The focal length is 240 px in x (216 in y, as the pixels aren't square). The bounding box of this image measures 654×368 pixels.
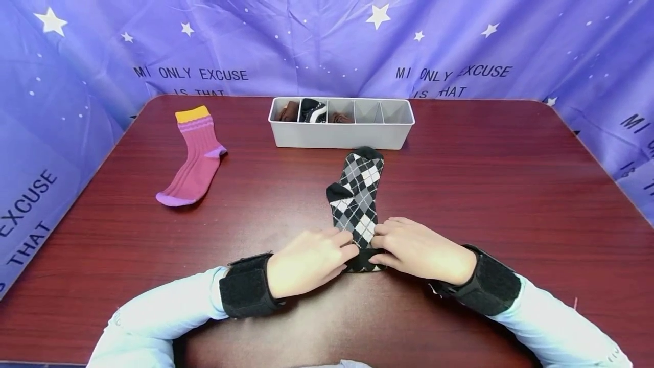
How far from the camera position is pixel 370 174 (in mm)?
463

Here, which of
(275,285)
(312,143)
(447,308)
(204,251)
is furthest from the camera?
(312,143)

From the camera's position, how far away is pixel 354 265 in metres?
0.35

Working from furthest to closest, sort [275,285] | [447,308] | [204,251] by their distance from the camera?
[204,251], [447,308], [275,285]

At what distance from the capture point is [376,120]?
1.709 feet

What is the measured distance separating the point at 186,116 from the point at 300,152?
0.956 feet

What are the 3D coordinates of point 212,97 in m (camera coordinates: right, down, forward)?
(-0.279, -0.250, 0.629)

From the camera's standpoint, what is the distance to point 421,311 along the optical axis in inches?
13.02

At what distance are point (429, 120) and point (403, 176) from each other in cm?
21.7

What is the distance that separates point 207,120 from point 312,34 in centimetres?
30.6

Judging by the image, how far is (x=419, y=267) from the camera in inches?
11.05

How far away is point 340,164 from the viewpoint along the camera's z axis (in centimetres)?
48.1

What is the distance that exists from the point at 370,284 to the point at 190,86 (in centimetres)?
64.2

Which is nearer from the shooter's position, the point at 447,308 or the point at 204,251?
the point at 447,308

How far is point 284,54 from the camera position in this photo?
527 millimetres

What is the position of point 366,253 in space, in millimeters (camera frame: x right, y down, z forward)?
(68, 113, 350)

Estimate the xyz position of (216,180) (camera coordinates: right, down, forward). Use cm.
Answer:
(-19.8, -0.7, 46.4)

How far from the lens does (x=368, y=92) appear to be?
60.8cm

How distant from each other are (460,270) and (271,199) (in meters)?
0.31

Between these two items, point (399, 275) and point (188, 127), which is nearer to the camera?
point (399, 275)

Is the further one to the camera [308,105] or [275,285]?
[308,105]

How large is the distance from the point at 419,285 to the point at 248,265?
248 mm

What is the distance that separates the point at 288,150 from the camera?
510 millimetres
